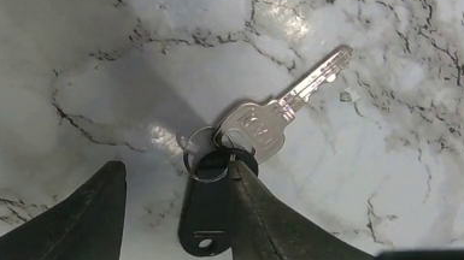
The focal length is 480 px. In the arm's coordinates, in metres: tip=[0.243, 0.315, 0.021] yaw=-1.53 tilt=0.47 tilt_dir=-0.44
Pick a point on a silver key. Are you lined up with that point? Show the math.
Silver key: at (258, 124)
Spot straight below the gripper: (169, 159)
Offset right in the image ~ 0.030 m
Offset up in the image ~ 0.010 m
Image right, in the arm's axes = (cos(yaw), sin(yaw)) = (cos(-1.53), sin(-1.53)) = (0.041, -0.999)
Image up, in the arm's axes = (-sin(yaw), cos(yaw)) = (0.999, 0.041)
Move = offset right * image right + offset up * image up = 0.030 * (0.041, -0.999) + 0.010 * (0.999, 0.041) = (0.011, -0.030) m
New position = tip + move = (0.243, 0.315) + (0.011, -0.030) = (0.254, 0.285) m
Distance to move = sqrt(0.011**2 + (-0.030)**2) = 0.032 m
Lined up (within 0.02 m)? 0.032 >= 0.02, so no
